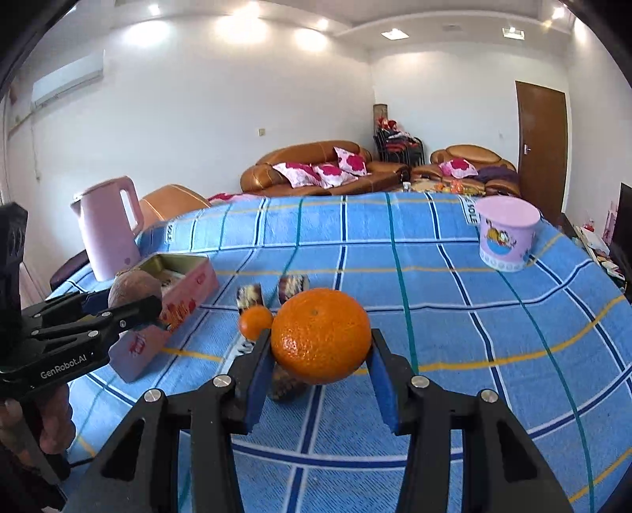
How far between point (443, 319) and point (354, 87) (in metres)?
4.346

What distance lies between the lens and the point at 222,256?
41.0 cm

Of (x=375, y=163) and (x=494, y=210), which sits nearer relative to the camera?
(x=494, y=210)

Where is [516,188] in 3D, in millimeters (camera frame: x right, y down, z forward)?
(2463, -1040, 2133)

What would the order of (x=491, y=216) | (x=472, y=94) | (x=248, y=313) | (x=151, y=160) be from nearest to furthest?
(x=248, y=313)
(x=491, y=216)
(x=151, y=160)
(x=472, y=94)

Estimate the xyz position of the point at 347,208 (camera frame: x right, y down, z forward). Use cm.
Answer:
(4.8, -10.9, 40.3)

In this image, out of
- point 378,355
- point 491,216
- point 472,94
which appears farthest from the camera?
point 472,94

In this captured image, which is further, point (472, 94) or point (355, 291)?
point (472, 94)

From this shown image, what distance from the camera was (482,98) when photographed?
237.0 centimetres

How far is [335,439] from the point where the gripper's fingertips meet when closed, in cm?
8.2

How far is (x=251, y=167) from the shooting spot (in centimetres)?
246.1

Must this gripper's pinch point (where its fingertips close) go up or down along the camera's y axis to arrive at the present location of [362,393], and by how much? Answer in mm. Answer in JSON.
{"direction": "down", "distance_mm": 58}

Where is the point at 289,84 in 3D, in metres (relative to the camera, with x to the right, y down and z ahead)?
(-0.377, -2.415, 2.423)

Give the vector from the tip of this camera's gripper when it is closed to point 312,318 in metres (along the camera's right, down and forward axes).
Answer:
(-0.004, -0.017, -0.028)

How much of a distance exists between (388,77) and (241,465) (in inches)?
194.22

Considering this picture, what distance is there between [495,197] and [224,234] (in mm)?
482

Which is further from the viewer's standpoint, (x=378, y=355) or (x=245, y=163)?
(x=245, y=163)

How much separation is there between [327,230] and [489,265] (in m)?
0.269

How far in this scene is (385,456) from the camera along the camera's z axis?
4.79 inches

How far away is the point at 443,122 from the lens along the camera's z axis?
9.923 feet

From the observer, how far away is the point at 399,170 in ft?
9.871

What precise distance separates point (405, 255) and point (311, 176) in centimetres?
212.9

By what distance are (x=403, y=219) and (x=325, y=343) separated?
336 mm

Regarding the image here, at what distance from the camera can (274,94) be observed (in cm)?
235.4

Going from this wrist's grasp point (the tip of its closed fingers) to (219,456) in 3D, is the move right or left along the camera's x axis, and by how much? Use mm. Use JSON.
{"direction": "left", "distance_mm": 25}

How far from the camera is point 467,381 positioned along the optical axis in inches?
6.22

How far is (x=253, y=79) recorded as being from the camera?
6.842 feet
